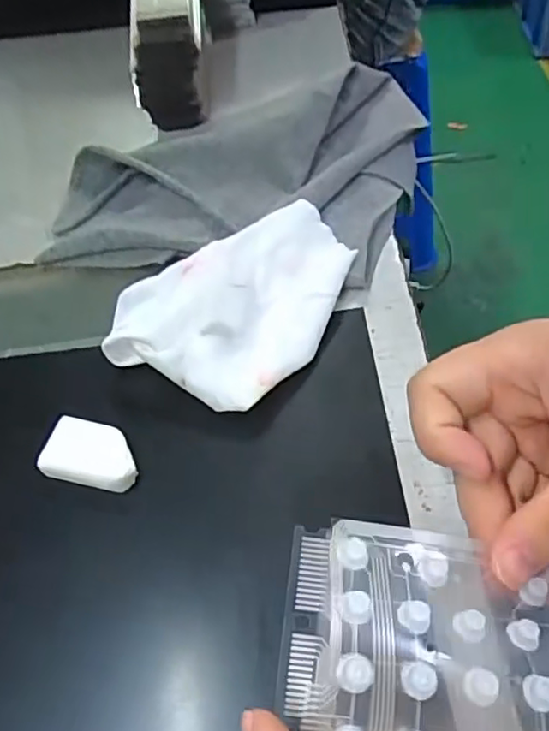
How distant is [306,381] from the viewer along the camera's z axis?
0.914ft

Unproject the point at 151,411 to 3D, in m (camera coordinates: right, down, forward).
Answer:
(-0.053, 0.021, 0.279)

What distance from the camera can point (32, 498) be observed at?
0.862 feet

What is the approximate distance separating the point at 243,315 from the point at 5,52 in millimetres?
335

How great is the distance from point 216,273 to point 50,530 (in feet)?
0.431

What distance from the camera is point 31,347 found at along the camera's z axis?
1.030 ft

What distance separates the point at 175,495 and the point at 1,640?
0.084m

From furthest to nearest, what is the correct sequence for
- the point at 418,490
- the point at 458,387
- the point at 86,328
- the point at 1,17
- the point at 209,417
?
the point at 1,17
the point at 86,328
the point at 209,417
the point at 418,490
the point at 458,387

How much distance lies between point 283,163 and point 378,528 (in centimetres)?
21.3

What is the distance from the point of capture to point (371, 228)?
33.5 centimetres

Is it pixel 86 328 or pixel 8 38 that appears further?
pixel 8 38

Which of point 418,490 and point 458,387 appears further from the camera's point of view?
point 418,490

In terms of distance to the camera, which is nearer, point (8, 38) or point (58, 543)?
point (58, 543)

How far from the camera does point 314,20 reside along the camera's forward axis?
1.517 feet

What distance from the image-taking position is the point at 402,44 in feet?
3.791

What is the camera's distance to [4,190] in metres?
0.402

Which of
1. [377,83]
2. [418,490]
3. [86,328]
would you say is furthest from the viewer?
[377,83]

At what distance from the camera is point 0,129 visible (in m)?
0.444

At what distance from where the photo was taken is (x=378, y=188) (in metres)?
0.356

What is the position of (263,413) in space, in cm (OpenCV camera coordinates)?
(-0.4, 2.1, 27.1)

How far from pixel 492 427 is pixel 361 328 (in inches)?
3.50

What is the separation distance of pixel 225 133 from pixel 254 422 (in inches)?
6.81

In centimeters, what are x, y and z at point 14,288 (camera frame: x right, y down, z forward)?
(-13.5, -3.9, 34.5)
